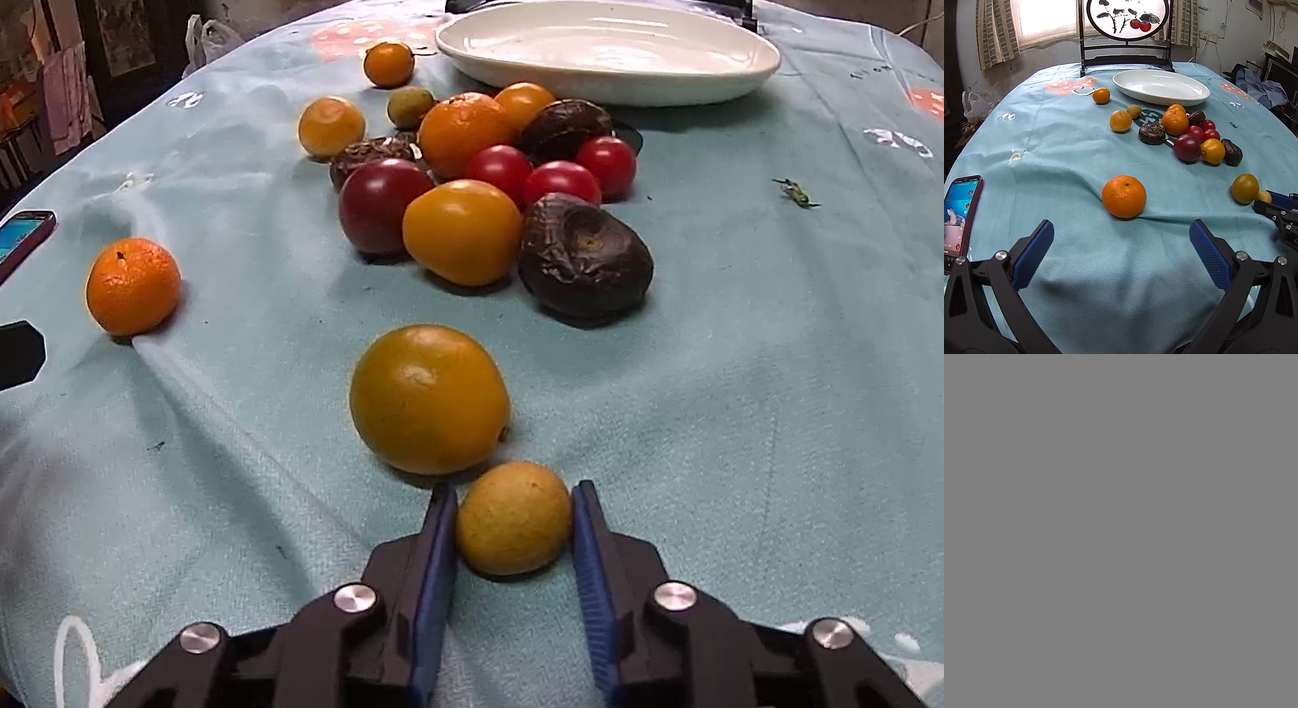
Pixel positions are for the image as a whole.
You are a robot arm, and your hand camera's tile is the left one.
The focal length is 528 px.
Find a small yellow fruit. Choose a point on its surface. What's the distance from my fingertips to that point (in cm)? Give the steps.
Where the fingertips would meet: pixel (520, 511), depth ≈ 12.9 cm
Small yellow fruit: pixel (515, 519), depth ≈ 10.7 cm
Ahead = object depth - fingertip depth = 10.7 - 12.9 = -2.2 cm
Right of the fingertips ≈ -0.1 cm
Down from the fingertips ≈ -0.4 cm
Distance = sqrt(ahead^2 + right^2 + down^2) = sqrt((-2.2)^2 + (-0.1)^2 + (-0.4)^2) = 2.2 cm
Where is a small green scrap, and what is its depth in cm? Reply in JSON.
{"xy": [797, 196], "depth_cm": 21.9}
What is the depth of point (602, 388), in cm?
15.1
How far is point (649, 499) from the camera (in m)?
0.12
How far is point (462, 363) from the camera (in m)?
0.12
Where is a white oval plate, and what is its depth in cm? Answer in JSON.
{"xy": [608, 52], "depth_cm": 36.7}
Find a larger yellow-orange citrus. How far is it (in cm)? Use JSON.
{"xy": [430, 397], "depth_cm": 11.9}
